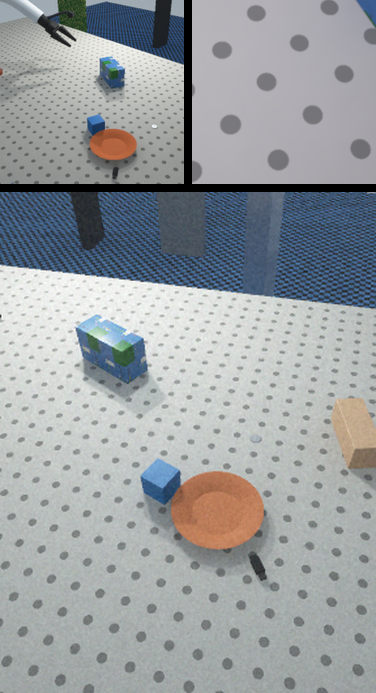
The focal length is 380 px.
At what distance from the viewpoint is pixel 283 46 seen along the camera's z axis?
301 millimetres

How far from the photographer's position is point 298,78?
0.292 m

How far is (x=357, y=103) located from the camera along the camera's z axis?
287mm

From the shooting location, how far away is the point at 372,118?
0.931 feet
